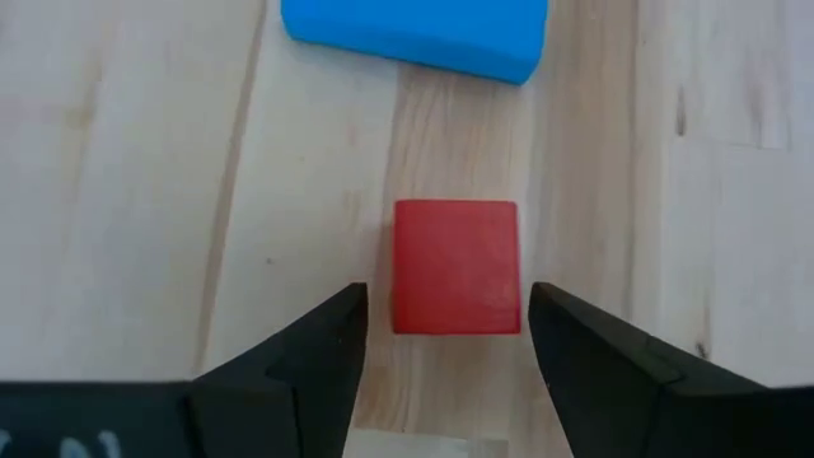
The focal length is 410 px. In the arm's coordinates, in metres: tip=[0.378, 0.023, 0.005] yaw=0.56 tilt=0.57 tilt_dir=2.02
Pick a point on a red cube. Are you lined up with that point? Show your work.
Red cube: pixel (457, 266)
Going straight down, the gripper lands at: (453, 303)
Gap right in the picture ≈ -0.002 m
Gap up in the picture ≈ 0.007 m
Picture right, in the arm's axes = (cos(yaw), sin(yaw)) = (cos(0.56), sin(0.56)) = (0.847, 0.531)
Picture up, in the arm's axes = (-sin(yaw), cos(yaw)) = (-0.531, 0.847)
Move = gap right · picture right + gap up · picture up = -0.002 · (0.847, 0.531) + 0.007 · (-0.531, 0.847) = (-0.005, 0.005) m
Target = tip + move = (0.378, 0.023) + (-0.005, 0.005) = (0.373, 0.028) m
Length of the move = √((-0.005)² + 0.005²) = 0.007 m
Lined up (within 0.02 m)? 0.007 < 0.02, so yes
